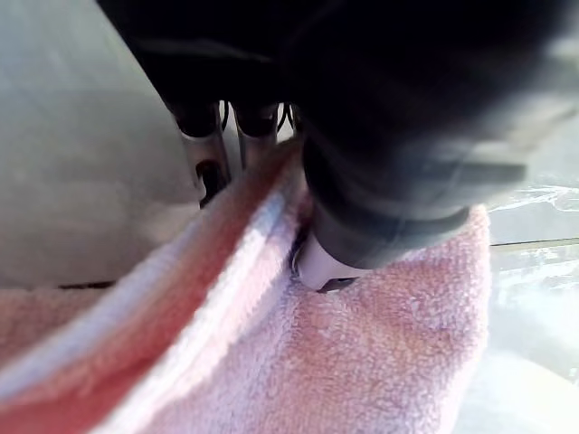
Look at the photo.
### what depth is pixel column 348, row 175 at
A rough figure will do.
Looks like 7 centimetres.

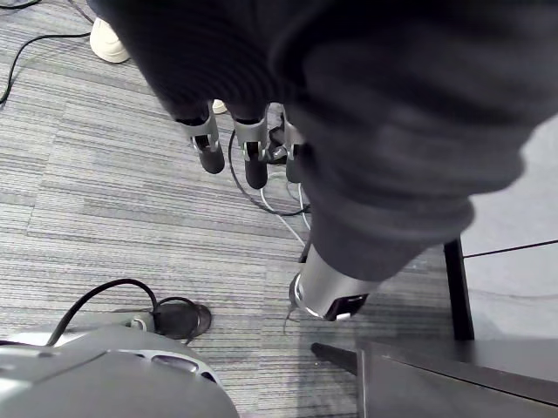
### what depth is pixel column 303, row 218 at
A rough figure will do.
Looks like 77 centimetres.

